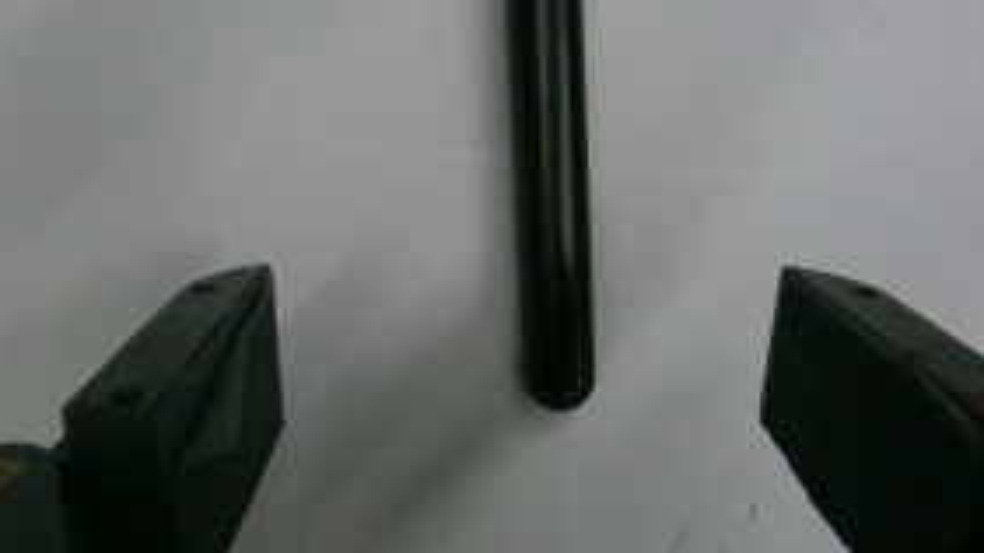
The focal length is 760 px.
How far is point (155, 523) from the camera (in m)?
0.067
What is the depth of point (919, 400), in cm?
7.0
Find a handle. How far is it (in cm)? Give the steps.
Pixel: (544, 176)
Opposite edges: (513, 135), (586, 133)
Size in pixels = √((586 − 513)² + (135 − 133)²) = 73 px
Physical size ≈ 1.1 cm
Distance = focal length × physical size ÷ size in pixels = 760 × 1.1 ÷ 73 = 11.5 cm
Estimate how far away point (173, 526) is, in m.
0.067
